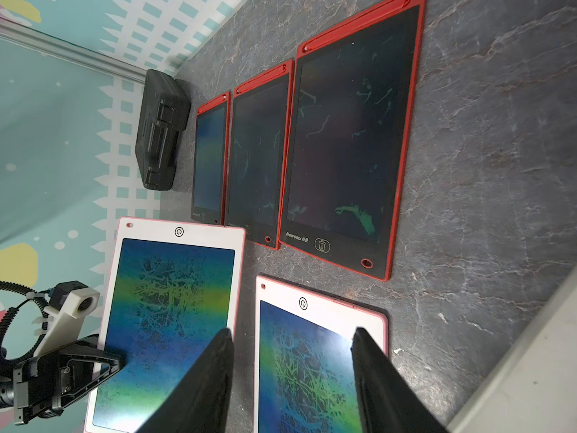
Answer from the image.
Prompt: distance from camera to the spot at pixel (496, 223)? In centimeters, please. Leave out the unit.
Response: 15.0

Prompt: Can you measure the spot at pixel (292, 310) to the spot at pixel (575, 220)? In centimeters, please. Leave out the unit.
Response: 24.2

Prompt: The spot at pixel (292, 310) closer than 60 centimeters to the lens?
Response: yes

